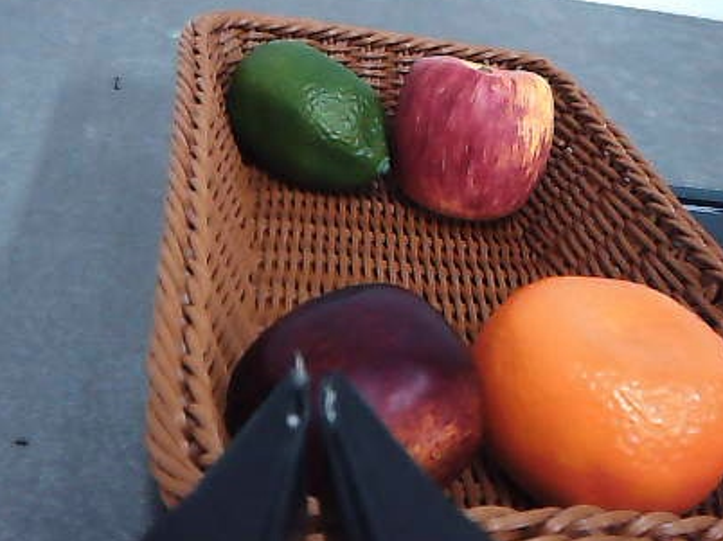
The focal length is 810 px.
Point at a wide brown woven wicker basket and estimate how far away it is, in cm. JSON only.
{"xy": [198, 313], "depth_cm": 21.4}
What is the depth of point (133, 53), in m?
0.49
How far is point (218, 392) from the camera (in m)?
0.22
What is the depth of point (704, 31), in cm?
76.3
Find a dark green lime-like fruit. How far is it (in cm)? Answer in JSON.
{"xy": [306, 114], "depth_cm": 34.8}
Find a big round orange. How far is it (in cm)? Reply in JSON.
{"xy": [606, 394], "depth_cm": 21.5}
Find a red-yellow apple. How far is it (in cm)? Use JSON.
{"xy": [475, 137], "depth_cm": 33.8}
